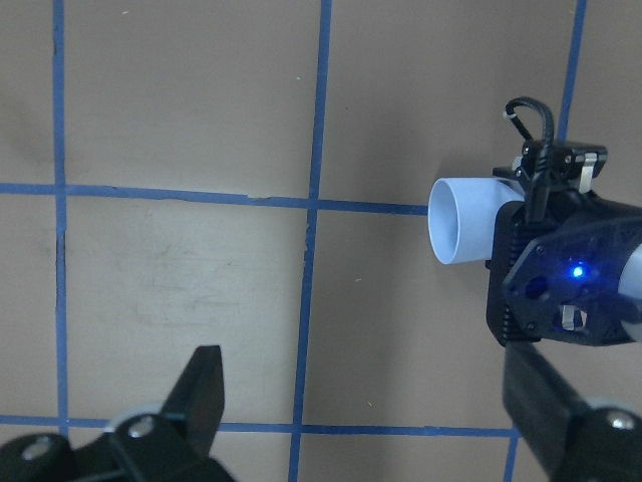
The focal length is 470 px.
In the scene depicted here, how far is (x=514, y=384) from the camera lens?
0.444 ft

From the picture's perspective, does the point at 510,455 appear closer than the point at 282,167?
No

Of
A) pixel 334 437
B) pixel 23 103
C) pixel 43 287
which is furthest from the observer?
pixel 334 437

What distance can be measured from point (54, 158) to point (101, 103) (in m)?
0.068

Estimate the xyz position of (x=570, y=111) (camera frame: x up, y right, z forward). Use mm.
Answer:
(125, 236, 458)

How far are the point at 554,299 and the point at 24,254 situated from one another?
0.457 m

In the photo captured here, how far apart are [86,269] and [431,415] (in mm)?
383

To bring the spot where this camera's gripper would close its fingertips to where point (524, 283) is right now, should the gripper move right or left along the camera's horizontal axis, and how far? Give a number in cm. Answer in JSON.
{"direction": "right", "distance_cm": 9.9}

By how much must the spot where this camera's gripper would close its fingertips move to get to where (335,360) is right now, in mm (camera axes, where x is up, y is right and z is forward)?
(-87, -5, 326)

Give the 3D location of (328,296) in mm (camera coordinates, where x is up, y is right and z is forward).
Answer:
(-58, -1, 474)

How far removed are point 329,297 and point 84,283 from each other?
0.239 m

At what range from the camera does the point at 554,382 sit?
11.5cm

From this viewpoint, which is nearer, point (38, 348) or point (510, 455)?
point (38, 348)

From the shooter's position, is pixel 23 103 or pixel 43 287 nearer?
pixel 23 103

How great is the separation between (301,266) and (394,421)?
7.74 inches

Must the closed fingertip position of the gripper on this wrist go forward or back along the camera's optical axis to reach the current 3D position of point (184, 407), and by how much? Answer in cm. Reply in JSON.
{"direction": "back", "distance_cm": 4.9}

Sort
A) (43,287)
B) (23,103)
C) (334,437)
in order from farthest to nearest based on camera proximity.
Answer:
(334,437) > (43,287) > (23,103)

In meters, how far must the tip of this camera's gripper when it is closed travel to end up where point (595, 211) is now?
0.207

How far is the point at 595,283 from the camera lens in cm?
25.6

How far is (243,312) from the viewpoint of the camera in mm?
471

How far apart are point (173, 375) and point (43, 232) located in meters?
0.186

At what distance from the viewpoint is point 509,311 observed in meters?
0.282

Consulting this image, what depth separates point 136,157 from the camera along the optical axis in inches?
17.31

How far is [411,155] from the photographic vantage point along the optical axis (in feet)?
1.493

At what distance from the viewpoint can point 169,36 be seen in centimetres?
42.4

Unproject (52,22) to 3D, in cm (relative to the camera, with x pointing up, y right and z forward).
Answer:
(19.3, -24.7, 41.7)

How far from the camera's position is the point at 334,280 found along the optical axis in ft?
1.546
